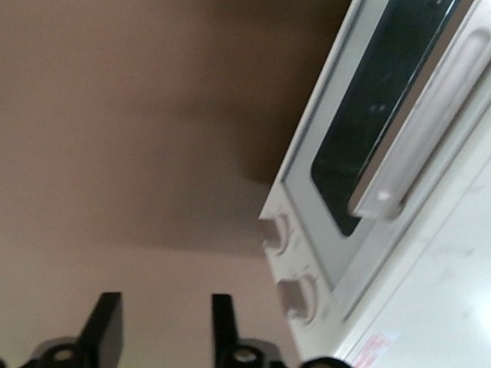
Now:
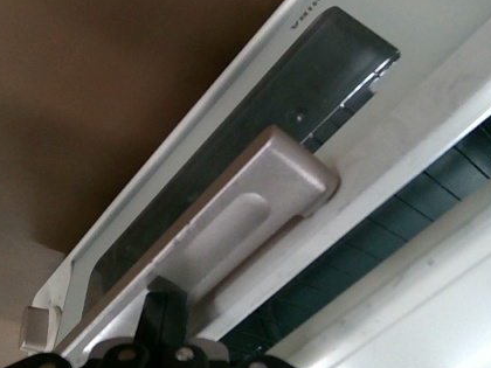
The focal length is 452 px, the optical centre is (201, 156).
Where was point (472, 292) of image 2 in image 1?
out of view
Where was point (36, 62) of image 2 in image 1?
[218, 28]
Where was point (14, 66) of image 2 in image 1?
[205, 36]
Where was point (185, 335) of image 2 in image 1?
on the gripper
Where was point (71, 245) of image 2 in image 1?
[275, 176]
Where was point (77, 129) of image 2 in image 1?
[258, 72]
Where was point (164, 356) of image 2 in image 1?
on the gripper
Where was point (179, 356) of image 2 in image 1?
on the gripper
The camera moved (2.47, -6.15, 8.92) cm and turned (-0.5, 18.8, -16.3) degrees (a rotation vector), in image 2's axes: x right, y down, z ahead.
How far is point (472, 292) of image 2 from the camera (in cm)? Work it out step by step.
Match in image 1: out of view, so can't triangulate
Depth by eye: about 15.2 cm
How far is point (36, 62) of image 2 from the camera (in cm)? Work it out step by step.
Match in image 1: (218, 28)
Lens distortion: small
Without the rotation = (218, 28) rotated by (0.5, -18.8, 16.3) degrees = (106, 9)
Disparity in x = 106 - 36 = 70 px
Pixels from centre = 106 - 201 = -95 px
Depth = (focal length * move right - pixels from centre * move ahead) / disparity = (452 * 2.47 - (-95) * 8.92) / 70 = (1116.44 - (-847.4)) / 70 = 1963.84 / 70 = 28.1 cm
